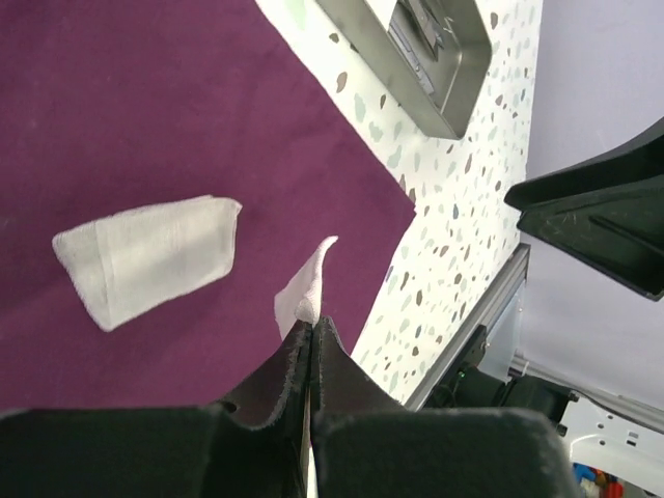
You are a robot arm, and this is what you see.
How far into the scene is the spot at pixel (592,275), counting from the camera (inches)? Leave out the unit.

26.9

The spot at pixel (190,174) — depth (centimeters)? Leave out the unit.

18.9

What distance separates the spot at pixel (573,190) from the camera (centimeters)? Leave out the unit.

25.1

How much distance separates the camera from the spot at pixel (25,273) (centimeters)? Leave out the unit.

14.8

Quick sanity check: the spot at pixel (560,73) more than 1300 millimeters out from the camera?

no

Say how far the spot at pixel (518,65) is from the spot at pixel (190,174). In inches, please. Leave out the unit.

17.5

